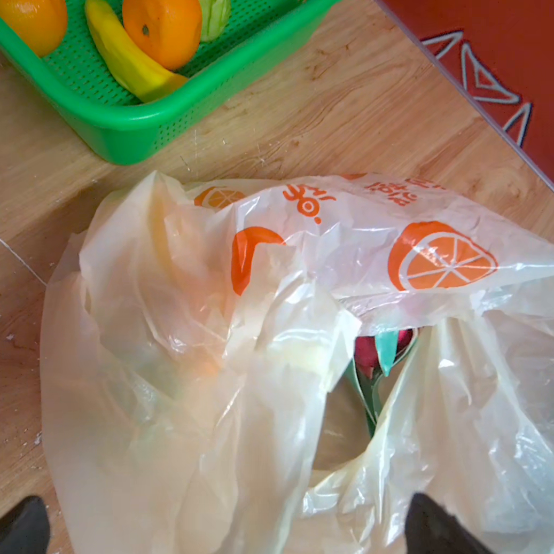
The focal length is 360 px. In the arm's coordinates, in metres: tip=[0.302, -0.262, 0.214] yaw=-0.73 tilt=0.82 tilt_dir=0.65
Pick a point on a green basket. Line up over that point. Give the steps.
Green basket: pixel (125, 127)
Where the gripper would land: (167, 469)
Error right in the picture ≈ -0.046 m
Error up in the picture ≈ 0.207 m
Picture right, in the arm's axes = (cos(yaw), sin(yaw)) = (cos(-0.73), sin(-0.73)) = (0.745, -0.667)
Picture up, in the arm's axes = (-sin(yaw), cos(yaw)) = (0.667, 0.745)
Move = error right × picture right + error up × picture up = -0.046 × (0.745, -0.667) + 0.207 × (0.667, 0.745) = (0.104, 0.185) m
New position = tip + move = (0.302, -0.262) + (0.104, 0.185) = (0.406, -0.077) m
Distance to move = √(0.104² + 0.185²) = 0.212 m
Already lined up (within 0.02 m)? 0.212 ≥ 0.02, so no
